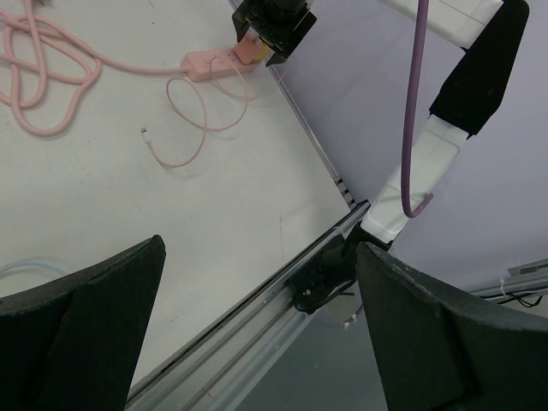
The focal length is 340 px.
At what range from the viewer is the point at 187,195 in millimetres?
494

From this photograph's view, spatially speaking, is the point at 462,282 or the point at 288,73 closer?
the point at 462,282

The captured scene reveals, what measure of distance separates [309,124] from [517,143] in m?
0.45

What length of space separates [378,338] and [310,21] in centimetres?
59.0

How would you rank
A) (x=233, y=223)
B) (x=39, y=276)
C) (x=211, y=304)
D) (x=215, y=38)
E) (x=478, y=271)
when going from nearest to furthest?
(x=39, y=276) < (x=211, y=304) < (x=233, y=223) < (x=215, y=38) < (x=478, y=271)

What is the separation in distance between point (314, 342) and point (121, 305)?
490mm

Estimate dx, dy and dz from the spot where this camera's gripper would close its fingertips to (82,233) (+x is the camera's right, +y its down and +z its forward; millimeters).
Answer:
(-211, 11, 229)

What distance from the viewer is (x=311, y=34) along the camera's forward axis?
2.558ft

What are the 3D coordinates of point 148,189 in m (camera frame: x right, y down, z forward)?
(-0.169, -0.025, 0.456)

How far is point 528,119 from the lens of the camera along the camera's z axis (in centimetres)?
59.9

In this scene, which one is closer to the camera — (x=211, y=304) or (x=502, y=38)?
(x=502, y=38)

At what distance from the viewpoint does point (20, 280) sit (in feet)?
1.07

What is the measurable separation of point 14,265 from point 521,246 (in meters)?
0.84

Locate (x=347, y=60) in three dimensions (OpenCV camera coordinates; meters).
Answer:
(0.168, -0.332, 0.751)

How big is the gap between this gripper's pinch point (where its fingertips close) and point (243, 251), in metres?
0.38

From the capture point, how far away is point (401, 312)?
97 millimetres

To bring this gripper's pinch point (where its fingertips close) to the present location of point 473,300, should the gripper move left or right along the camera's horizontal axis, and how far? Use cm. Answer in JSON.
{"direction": "right", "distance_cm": 5.6}

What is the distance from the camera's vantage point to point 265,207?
0.60 metres

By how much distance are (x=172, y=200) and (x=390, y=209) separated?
31.1 cm

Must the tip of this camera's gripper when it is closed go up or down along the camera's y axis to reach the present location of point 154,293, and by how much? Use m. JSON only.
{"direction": "down", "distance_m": 0.018}

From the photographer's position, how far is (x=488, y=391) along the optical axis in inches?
2.40

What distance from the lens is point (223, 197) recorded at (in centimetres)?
53.8

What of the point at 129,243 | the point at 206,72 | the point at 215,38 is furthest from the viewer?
the point at 215,38

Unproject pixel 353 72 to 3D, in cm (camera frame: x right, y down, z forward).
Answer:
(18.1, -30.6, 75.4)

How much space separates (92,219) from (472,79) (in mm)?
461

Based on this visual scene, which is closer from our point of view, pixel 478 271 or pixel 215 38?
pixel 215 38

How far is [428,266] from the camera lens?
0.83m
